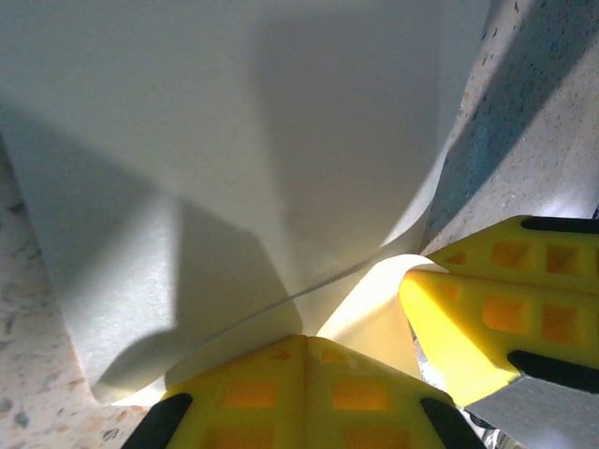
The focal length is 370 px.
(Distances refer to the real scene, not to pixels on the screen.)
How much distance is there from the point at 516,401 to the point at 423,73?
0.274ft

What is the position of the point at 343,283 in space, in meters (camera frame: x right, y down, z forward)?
(0.011, 0.015, 0.094)

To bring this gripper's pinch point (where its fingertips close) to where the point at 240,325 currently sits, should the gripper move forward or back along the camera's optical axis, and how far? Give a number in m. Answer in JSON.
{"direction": "back", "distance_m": 0.019}

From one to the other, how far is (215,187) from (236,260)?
0.050 ft

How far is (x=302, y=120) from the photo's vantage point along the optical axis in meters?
0.06

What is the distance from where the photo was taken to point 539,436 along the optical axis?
0.328 ft

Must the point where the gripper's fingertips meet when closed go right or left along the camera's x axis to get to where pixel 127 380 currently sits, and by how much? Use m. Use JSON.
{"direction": "left", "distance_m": 0.030}

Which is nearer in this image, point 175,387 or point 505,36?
point 175,387

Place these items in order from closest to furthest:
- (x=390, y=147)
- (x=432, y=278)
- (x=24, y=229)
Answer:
(x=24, y=229) < (x=390, y=147) < (x=432, y=278)

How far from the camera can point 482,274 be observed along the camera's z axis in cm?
10.2

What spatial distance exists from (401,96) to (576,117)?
0.613 feet

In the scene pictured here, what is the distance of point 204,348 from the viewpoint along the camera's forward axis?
6.9cm

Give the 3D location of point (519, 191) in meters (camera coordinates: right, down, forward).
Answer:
(0.112, -0.017, 0.183)

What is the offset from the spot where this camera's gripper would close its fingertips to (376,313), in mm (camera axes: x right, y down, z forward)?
(23, -7, 19)

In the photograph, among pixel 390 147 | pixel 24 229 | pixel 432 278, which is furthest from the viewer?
pixel 432 278

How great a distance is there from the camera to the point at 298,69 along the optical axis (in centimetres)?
5.8

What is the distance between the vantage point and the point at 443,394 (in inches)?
2.55

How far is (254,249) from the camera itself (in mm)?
68

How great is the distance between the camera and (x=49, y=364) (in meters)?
0.05

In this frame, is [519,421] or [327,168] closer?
[327,168]

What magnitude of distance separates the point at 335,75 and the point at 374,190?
0.101 feet

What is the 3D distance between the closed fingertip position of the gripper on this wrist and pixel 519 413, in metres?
0.06

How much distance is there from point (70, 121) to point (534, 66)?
0.15 meters

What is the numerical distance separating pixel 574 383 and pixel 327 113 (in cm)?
7.7

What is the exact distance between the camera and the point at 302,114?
0.06 m

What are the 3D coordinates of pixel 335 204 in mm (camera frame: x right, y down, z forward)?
(8, -4, 78)
